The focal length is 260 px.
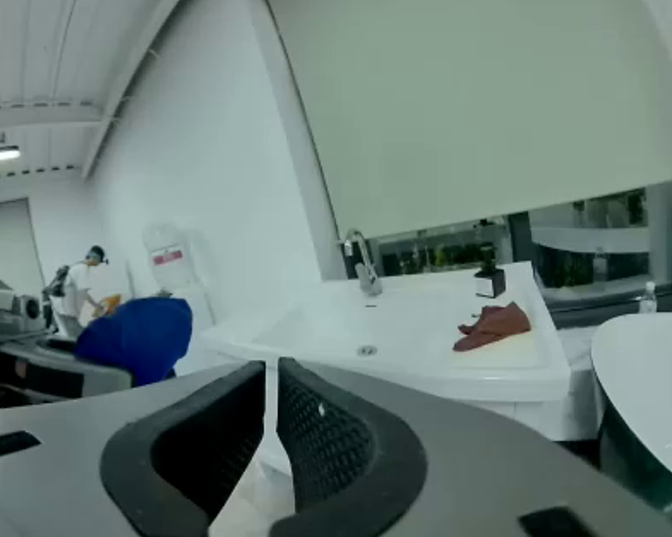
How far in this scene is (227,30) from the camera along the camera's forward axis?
38.48 inches

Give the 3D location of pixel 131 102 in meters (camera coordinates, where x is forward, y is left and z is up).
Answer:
(1.651, 1.875, 1.580)

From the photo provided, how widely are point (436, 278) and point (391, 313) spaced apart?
0.618ft

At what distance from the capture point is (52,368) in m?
0.100

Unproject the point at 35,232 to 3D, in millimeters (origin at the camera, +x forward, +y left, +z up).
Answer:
(2205, 4360, 388)

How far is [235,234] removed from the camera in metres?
1.373

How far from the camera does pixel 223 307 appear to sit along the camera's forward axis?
1.635 m

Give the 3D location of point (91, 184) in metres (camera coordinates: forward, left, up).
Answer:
(2.870, 3.891, 1.298)

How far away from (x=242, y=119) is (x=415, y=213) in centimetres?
94.3

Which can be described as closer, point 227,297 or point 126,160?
point 227,297

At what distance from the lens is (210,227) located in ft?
4.855

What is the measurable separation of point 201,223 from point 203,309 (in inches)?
24.23

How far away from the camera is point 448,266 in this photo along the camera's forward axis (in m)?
1.596

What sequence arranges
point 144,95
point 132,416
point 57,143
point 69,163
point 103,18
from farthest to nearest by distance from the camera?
point 69,163 > point 57,143 > point 144,95 > point 103,18 > point 132,416

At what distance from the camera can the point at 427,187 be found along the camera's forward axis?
1006 mm

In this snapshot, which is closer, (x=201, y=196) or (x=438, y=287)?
(x=438, y=287)

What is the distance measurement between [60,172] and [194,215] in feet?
11.869

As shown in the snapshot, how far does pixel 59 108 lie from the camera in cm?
139.2

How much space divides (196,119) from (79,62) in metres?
1.476

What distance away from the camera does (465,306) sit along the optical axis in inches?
31.29

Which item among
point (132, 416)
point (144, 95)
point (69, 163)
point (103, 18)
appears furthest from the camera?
point (69, 163)

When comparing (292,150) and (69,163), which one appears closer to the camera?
(292,150)

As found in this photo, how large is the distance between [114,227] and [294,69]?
3.136 m
